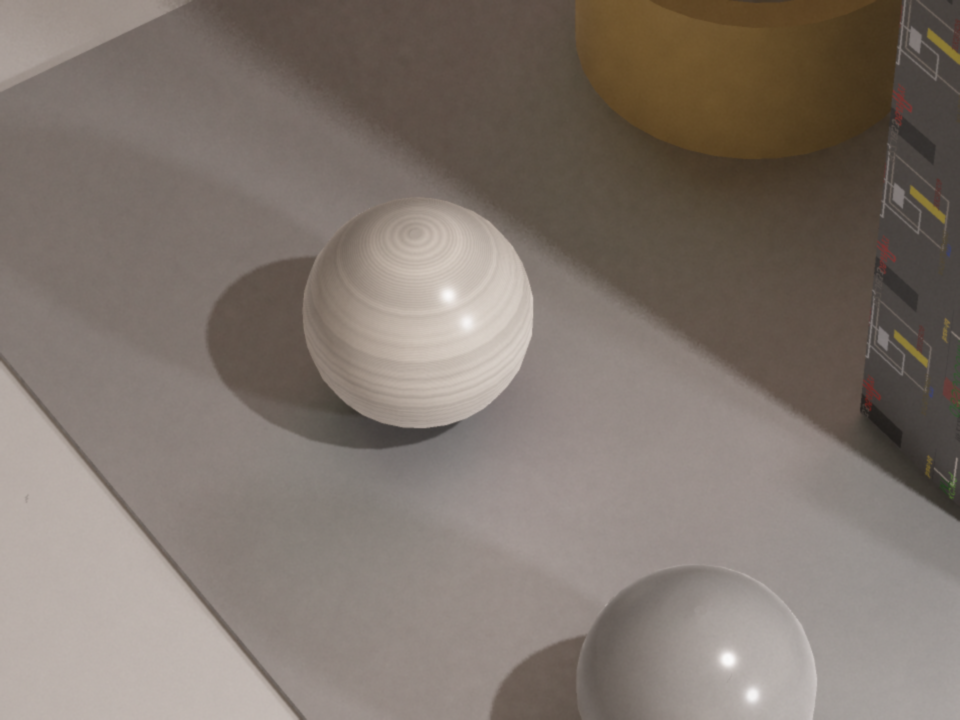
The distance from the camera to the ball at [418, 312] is 93.8 cm.
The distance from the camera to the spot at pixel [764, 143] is 103.6 cm.
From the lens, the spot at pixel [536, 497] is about 96.5 cm away.
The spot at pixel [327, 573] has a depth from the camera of 95.0 cm.
